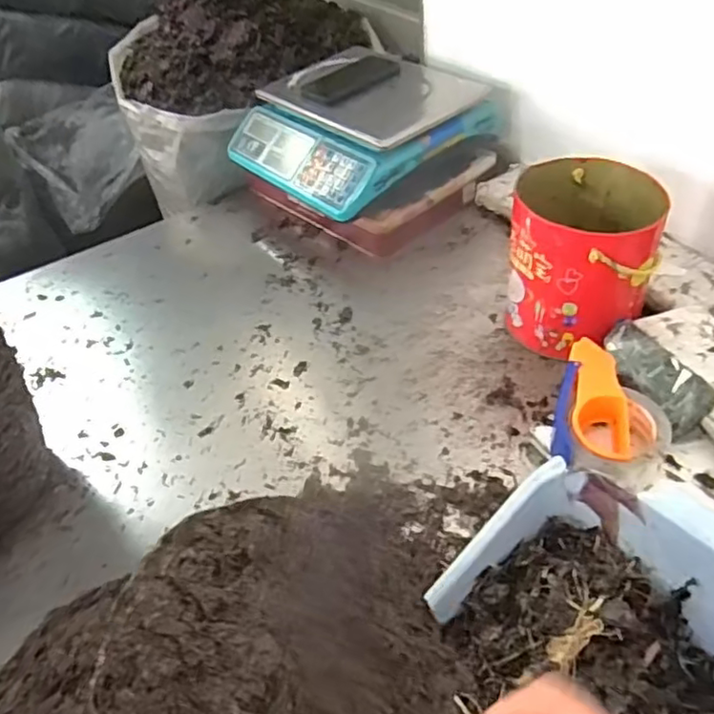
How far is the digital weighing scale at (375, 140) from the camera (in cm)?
103.3
